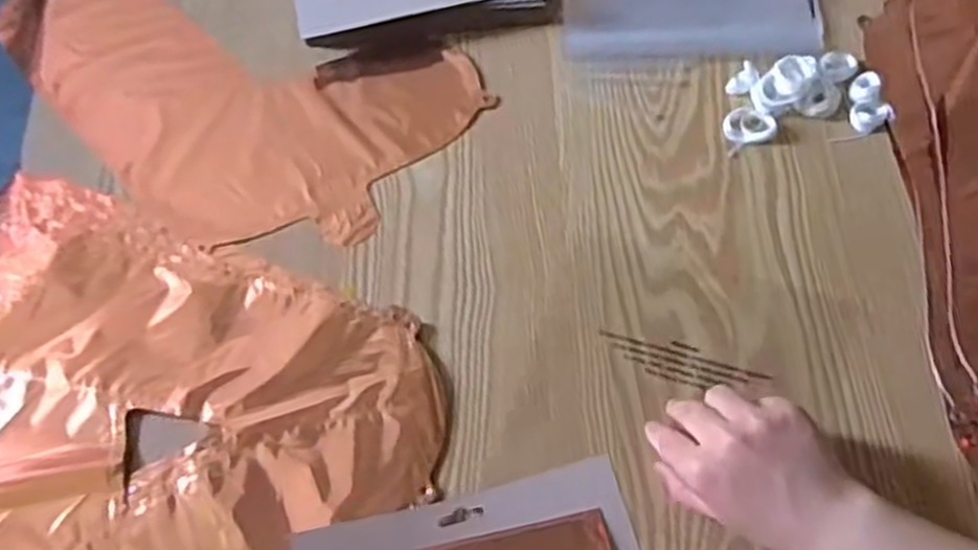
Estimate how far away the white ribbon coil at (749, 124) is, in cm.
58.0
